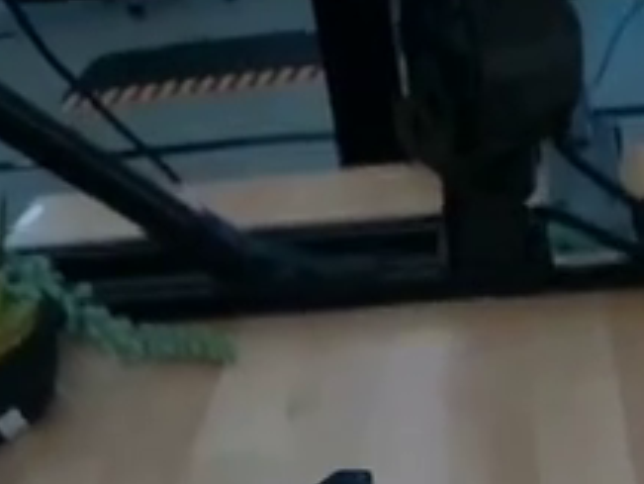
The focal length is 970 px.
| the spot at (96, 37) vs the spot at (34, 396) farther | spot at (96, 37) |
| camera range to the spot at (277, 57) (metres) | 3.21 |
| distance from the spot at (277, 57) to the spot at (34, 396) (metres) | 2.76 |
| depth of the spot at (289, 230) (metres) | 0.64 |
